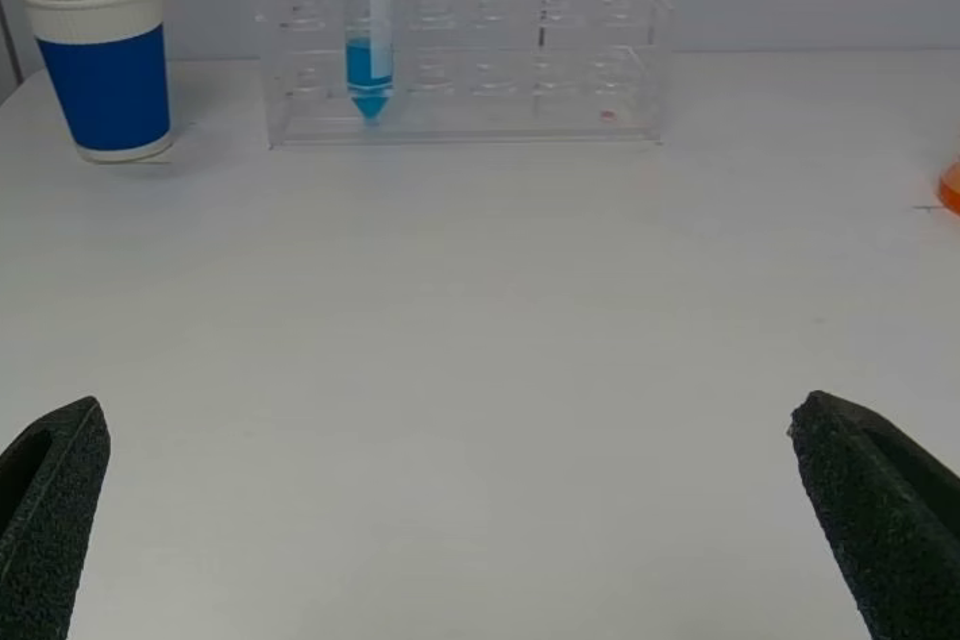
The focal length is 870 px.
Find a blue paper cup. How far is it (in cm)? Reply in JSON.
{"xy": [97, 33], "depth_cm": 47.0}
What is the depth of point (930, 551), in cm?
9.1
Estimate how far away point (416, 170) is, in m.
0.503
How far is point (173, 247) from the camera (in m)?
0.442
